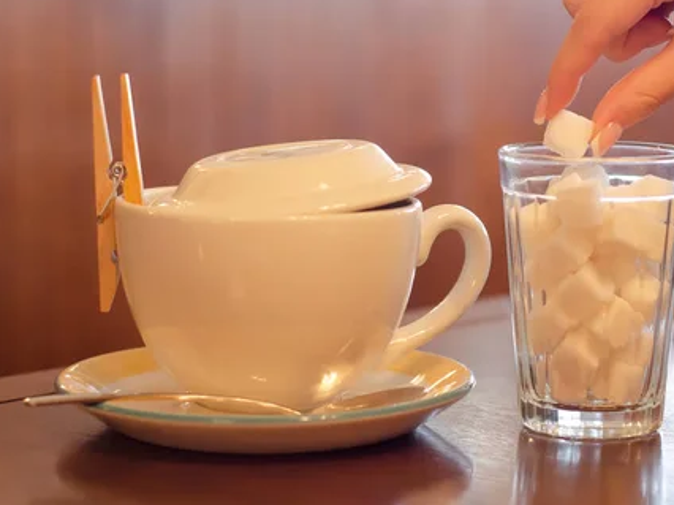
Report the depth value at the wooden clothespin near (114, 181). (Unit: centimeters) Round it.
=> 67 cm.
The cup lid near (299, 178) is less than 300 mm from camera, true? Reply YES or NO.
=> NO.
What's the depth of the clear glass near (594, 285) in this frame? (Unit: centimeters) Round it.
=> Close to 65 cm.
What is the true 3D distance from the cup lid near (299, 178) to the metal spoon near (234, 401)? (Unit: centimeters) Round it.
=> I get 7 cm.
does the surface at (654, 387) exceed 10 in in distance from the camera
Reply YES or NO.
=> YES.
